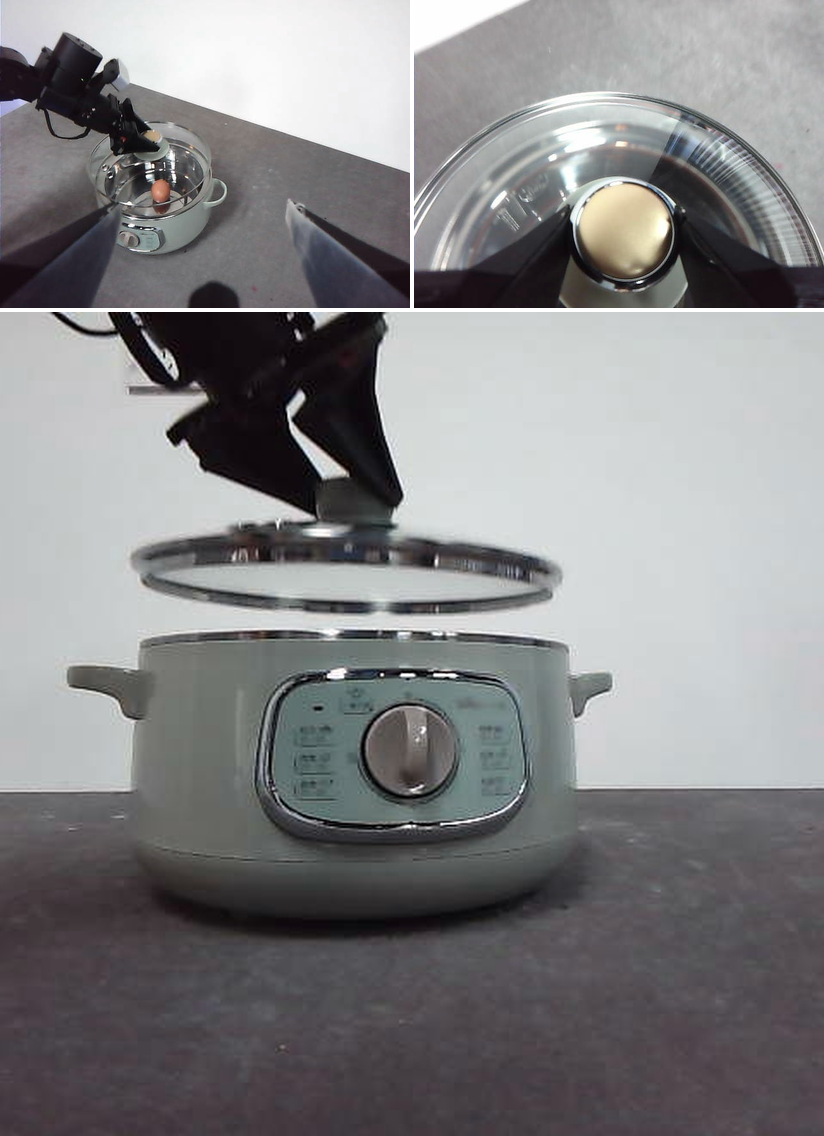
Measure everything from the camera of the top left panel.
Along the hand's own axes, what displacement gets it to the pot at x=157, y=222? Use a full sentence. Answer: The end effector reaches the pot at x=157, y=222 with its fingertips after moving 0.093 m to the left, 0.231 m down and 0.324 m forward.
